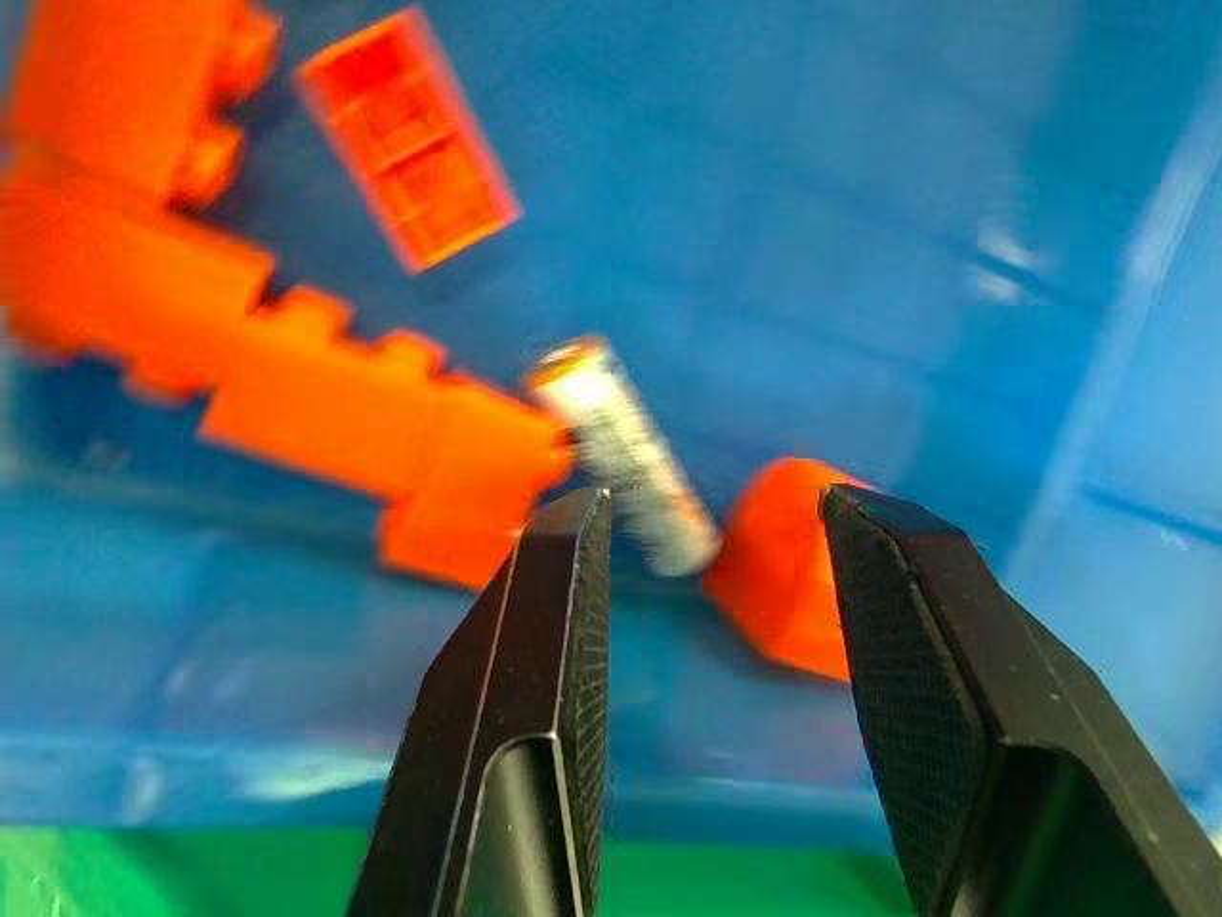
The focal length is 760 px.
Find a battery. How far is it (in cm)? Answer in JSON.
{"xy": [579, 381], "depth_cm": 12.6}
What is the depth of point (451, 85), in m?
0.112
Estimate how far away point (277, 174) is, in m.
0.108
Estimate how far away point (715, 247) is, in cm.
13.6
